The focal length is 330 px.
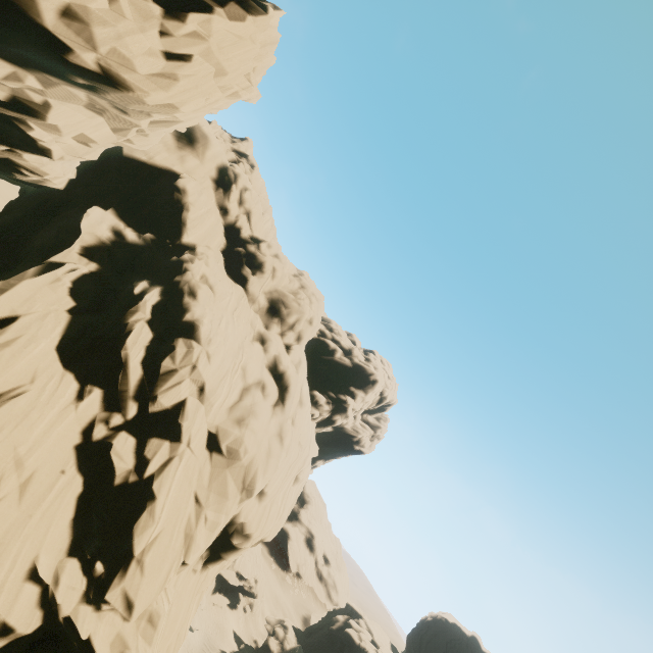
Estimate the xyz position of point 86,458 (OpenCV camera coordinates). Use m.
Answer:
(-11.33, 6.23, 15.40)

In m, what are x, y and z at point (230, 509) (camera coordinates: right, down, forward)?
(-5.61, 10.66, 19.00)

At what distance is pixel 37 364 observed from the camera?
48.6 ft

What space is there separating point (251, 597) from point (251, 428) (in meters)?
61.4

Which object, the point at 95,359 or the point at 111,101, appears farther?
the point at 95,359

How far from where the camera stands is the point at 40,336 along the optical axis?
602 inches

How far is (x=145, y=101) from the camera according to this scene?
43.0 feet

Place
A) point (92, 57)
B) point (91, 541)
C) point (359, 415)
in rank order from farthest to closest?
point (359, 415)
point (91, 541)
point (92, 57)

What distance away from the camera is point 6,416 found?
13.0 meters

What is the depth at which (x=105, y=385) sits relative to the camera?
1702 centimetres

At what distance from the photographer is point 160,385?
18.3 m

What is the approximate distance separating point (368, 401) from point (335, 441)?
8.89 m

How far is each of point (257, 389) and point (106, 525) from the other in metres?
11.7

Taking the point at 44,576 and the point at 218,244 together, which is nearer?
the point at 44,576

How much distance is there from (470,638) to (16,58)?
291 feet

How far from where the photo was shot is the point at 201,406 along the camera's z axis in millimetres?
20016

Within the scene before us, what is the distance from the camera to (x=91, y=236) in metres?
21.1

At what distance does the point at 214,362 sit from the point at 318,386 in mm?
24420

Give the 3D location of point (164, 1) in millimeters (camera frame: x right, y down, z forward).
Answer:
(-5619, -11291, 11344)

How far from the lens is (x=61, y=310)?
1702 centimetres

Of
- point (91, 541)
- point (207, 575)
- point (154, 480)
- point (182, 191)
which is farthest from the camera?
point (182, 191)

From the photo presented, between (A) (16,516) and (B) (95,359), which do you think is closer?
(A) (16,516)

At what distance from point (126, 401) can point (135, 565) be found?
24.5 feet
